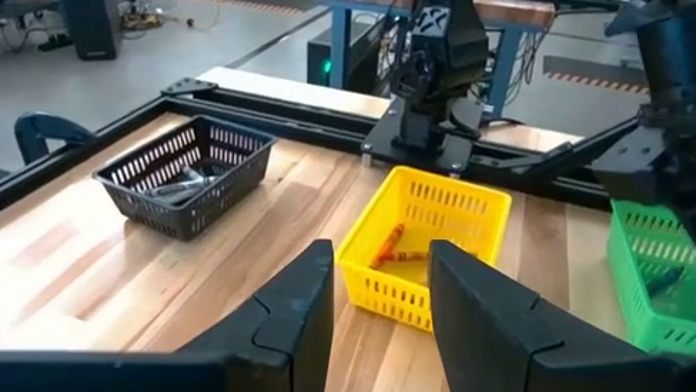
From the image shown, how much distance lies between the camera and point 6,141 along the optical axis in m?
2.281

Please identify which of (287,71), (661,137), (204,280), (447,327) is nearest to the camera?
(447,327)

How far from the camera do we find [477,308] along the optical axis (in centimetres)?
7.5

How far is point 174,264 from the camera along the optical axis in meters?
0.413

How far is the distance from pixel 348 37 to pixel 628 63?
9.753 ft

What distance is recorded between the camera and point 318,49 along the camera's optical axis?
2.094 meters

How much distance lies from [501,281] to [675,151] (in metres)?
0.298

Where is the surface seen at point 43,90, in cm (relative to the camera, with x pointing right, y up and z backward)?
(-187.7, 65.0, -278.7)

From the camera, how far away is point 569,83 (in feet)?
10.327

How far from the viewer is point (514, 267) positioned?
432mm

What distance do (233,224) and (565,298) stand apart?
315 mm

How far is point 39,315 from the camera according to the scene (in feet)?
1.177

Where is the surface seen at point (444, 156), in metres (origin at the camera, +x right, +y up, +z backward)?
(0.113, 0.047, -0.544)

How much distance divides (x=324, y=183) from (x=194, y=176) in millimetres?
143

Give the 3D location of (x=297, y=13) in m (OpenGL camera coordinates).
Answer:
(-0.489, 1.761, -4.397)

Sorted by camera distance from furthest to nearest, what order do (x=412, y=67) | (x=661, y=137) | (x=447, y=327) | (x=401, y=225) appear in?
(x=412, y=67), (x=401, y=225), (x=661, y=137), (x=447, y=327)

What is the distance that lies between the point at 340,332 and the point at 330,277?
0.287 metres

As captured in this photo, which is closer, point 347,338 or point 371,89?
point 347,338

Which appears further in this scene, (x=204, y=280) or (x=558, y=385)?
(x=204, y=280)

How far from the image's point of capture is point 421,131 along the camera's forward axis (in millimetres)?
540

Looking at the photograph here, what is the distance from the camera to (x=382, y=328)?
1.203 feet

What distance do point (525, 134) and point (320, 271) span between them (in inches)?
24.69
